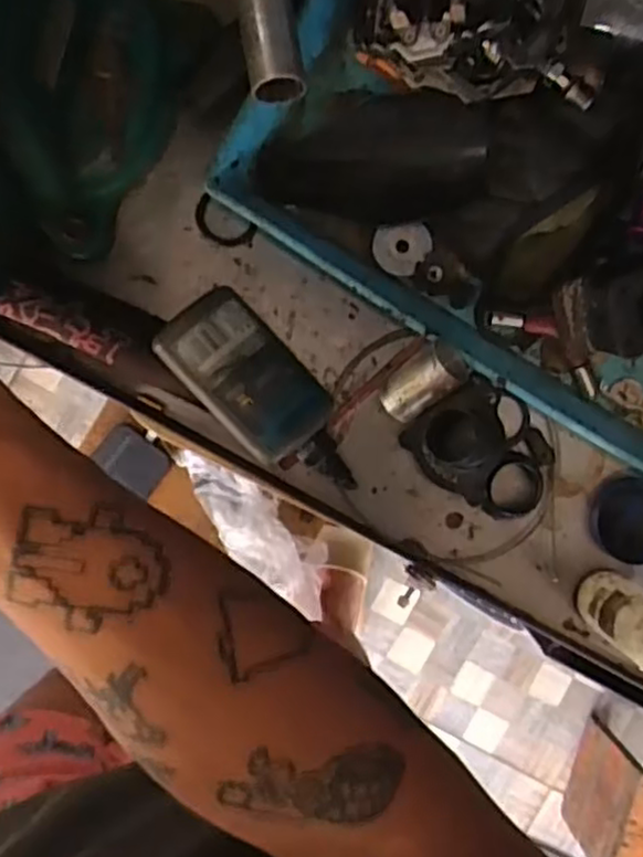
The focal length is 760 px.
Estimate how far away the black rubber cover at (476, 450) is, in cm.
48.0
